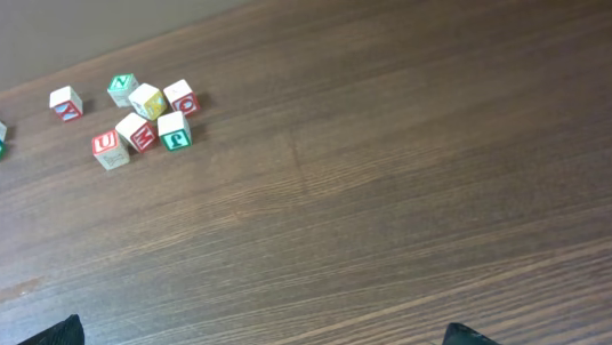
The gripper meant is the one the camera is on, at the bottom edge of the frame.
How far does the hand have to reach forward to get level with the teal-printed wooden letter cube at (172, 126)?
about 34.6 cm
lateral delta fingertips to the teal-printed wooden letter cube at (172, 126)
10.4 cm left
